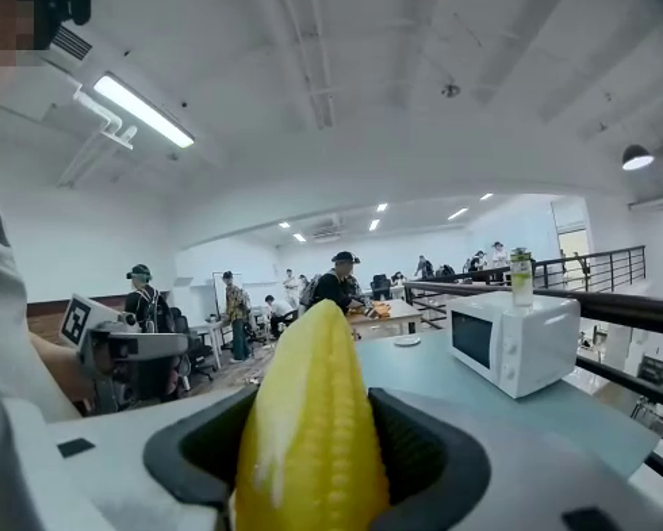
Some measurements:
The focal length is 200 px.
(1) What is the depth value of pixel (363, 251)?
Solution: 21.5 ft
(2) Estimate how far from the lens pixel (311, 262) is.
Solution: 21.0 ft
(3) How much further from the lens than pixel (230, 160) is pixel (278, 232)?
Solution: 9.6 ft
(4) How much distance lies between pixel (363, 251) and pixel (436, 142), point to point?
Solution: 13.7 ft
